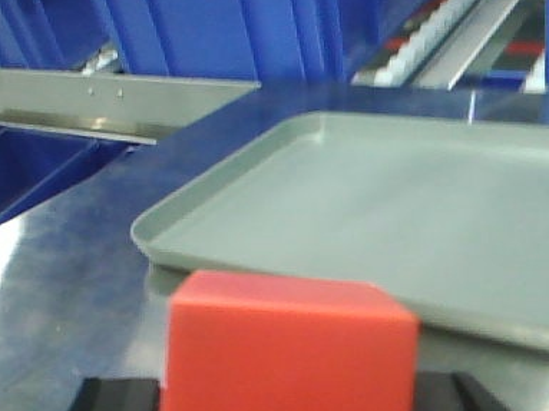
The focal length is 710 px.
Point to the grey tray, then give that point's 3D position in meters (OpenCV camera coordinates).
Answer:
[460,218], at (0.111, 0.008, 0.428)

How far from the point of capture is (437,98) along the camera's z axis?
632 mm

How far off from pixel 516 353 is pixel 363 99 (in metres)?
0.378

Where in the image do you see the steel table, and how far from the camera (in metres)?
(32, 300), 0.422 metres

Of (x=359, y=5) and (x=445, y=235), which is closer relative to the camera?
(x=445, y=235)

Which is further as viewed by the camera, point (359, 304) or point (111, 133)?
point (111, 133)

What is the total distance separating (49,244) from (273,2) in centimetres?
36.5

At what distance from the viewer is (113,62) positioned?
93.6 centimetres

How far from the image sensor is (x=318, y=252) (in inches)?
16.23

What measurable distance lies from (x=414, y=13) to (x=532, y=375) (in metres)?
0.667

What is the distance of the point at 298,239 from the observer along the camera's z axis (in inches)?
16.85

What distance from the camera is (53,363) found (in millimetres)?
364

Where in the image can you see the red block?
(287, 405)

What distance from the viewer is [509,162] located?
486 mm

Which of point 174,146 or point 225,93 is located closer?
point 174,146

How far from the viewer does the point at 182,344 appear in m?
0.092

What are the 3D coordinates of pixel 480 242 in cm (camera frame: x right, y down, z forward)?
(11.5, 2.1, 40.1)

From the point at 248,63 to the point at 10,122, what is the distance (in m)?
0.451

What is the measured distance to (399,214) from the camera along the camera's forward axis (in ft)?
1.449

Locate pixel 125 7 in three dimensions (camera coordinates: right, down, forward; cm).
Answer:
(-17.3, -23.0, 84.1)
